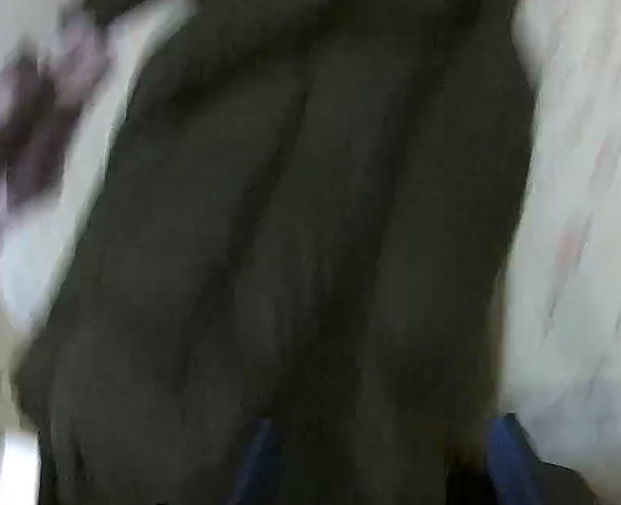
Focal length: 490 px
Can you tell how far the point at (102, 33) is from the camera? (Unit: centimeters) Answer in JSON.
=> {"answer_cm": 94.0}
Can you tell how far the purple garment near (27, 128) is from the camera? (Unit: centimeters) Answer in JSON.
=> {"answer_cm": 66.8}
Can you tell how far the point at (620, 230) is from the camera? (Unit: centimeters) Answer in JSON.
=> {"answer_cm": 17.7}
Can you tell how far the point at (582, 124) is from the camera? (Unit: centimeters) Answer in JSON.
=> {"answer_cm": 21.2}
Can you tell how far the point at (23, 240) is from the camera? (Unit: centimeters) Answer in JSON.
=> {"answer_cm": 69.2}
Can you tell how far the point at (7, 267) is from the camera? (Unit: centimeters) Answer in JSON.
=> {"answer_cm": 71.5}
